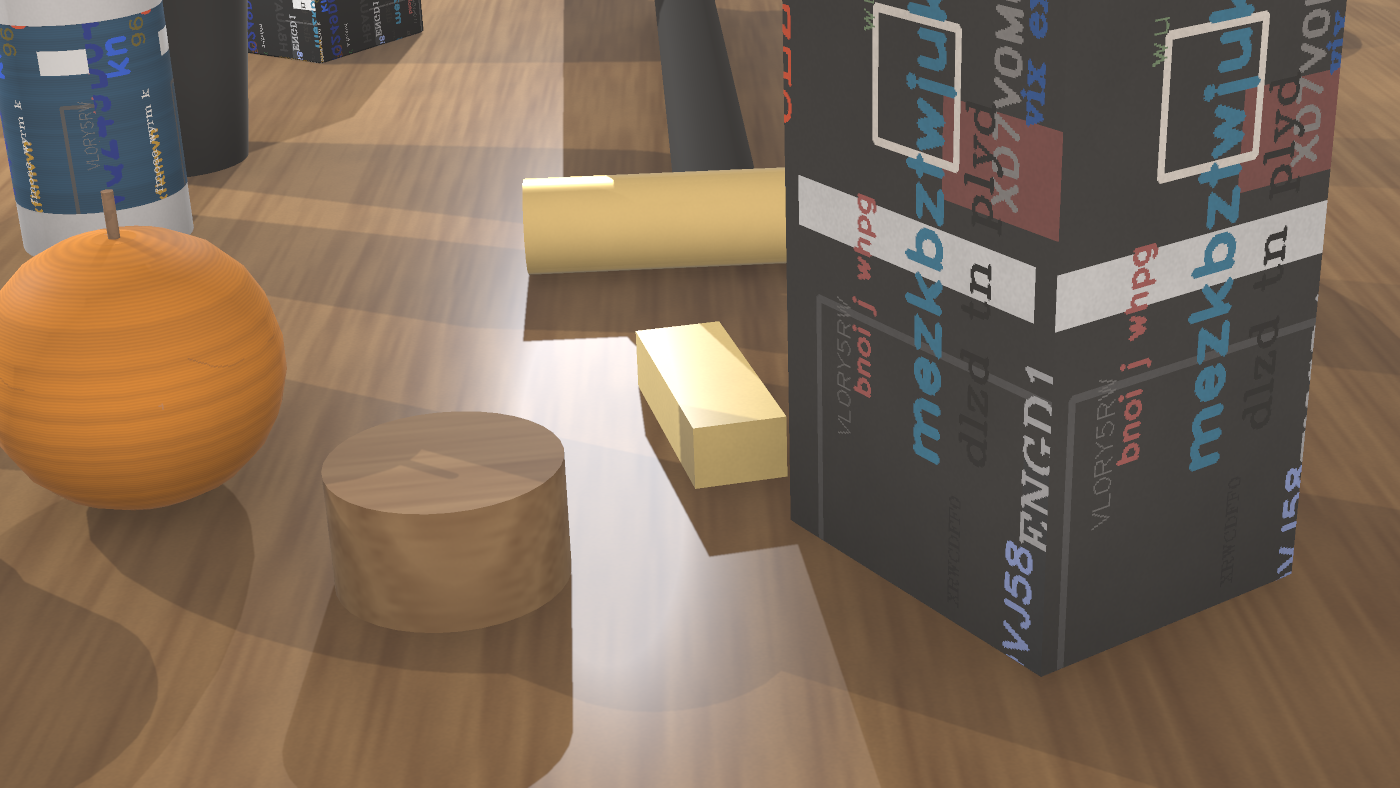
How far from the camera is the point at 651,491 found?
42.8 cm

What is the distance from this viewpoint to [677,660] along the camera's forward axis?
1.189 ft

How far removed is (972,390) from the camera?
348 millimetres

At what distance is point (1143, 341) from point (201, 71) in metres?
0.400

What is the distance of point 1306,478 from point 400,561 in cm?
19.4

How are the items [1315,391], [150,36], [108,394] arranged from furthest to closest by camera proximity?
1. [150,36]
2. [1315,391]
3. [108,394]

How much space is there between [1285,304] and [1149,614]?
0.061 meters

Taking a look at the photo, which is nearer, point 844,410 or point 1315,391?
point 844,410

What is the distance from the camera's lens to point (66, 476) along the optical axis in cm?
40.3

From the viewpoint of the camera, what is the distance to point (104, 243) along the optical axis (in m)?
0.410

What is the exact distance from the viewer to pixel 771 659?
36.2cm

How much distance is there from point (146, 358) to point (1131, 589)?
197mm

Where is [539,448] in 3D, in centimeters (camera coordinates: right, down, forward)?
(-3.2, 1.1, 39.0)

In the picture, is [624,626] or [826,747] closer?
[826,747]

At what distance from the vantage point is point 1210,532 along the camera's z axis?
0.365 m

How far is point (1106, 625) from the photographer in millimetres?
357

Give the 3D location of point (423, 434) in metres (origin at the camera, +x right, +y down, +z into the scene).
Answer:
(-0.056, 0.008, 0.398)
